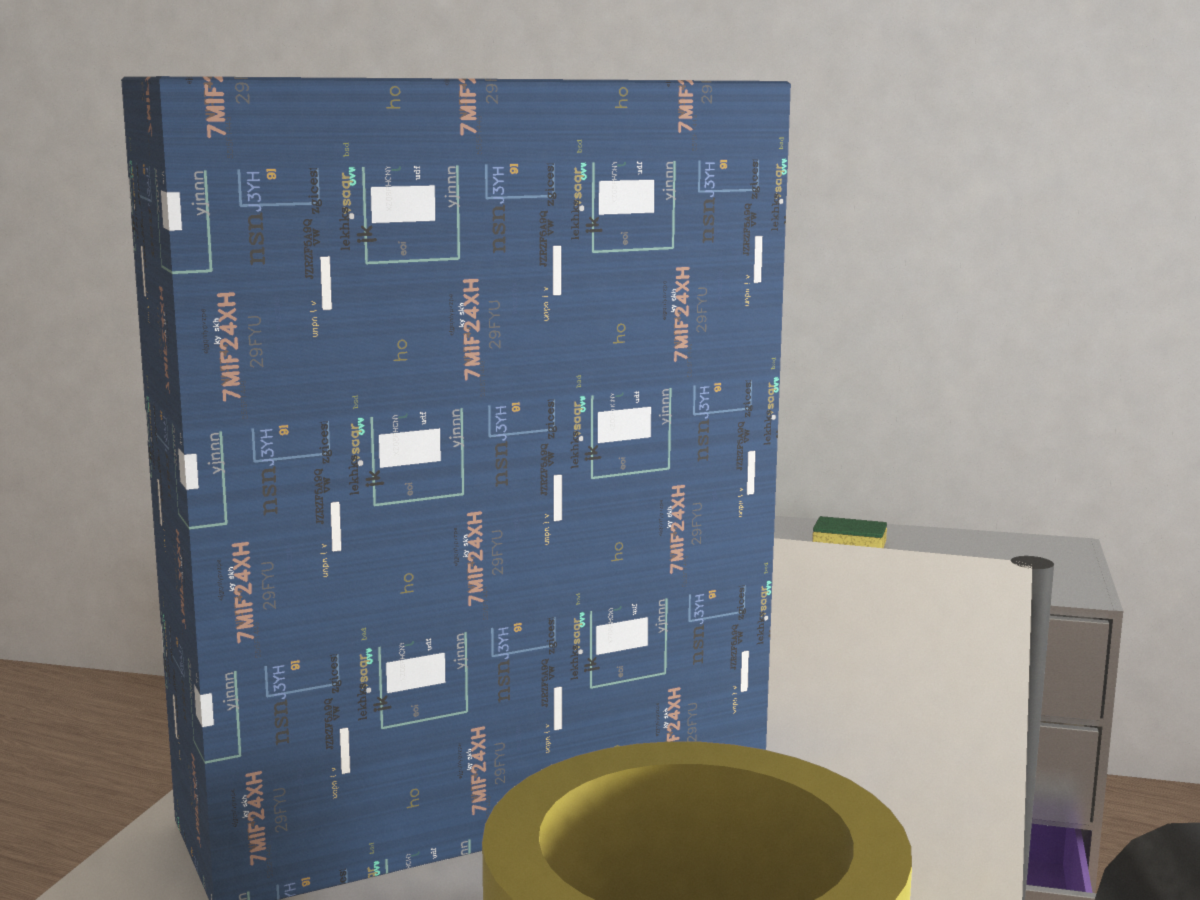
The box @ (449, 444) from the surface at (1164, 762), distance in inches? Just the number.
115.4
Pick the farther one: the box @ (449, 444) or the surface at (1039, 17).
surface at (1039, 17)
distance from the surface at (734, 269) to the surface at (471, 203) in inches? Just the number.
3.4
Camera-to-surface at (734, 269) range in inches? Just the number.
16.9
what depth is the surface at (1185, 860) at
Give it in inches. Just the number.
20.7
How far does the camera sit from the surface at (471, 203) in inches? Just the number.
15.3
Range to the surface at (1164, 762) in inches? Just the number.
117.8
